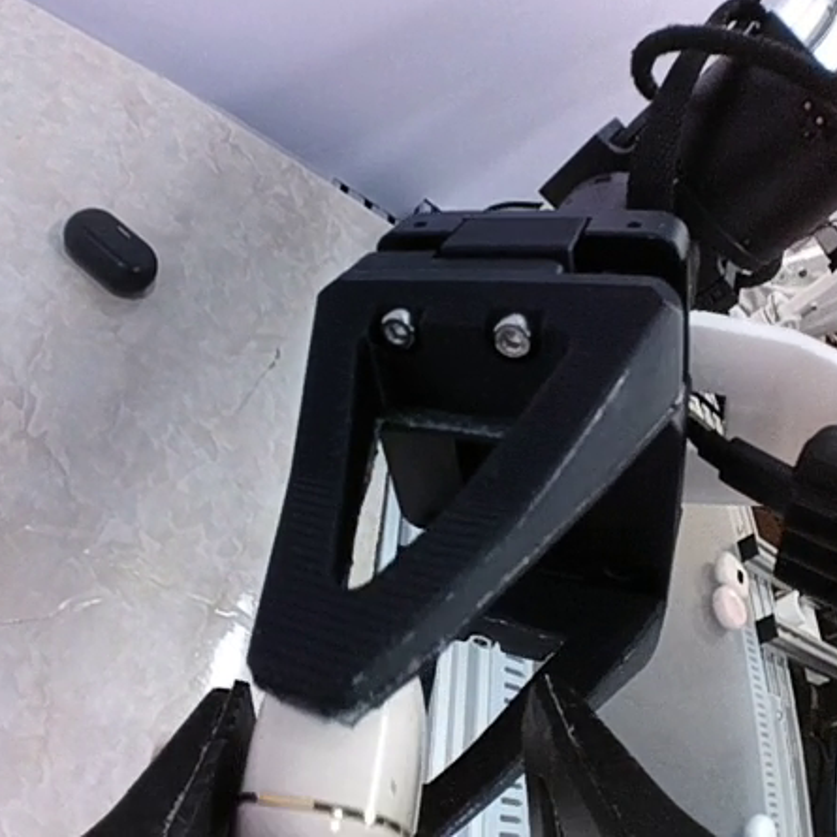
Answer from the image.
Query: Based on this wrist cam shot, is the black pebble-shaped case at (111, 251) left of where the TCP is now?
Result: Yes
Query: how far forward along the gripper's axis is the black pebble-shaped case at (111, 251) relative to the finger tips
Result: 30.7 cm
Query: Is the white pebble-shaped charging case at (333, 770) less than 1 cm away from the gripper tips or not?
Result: No
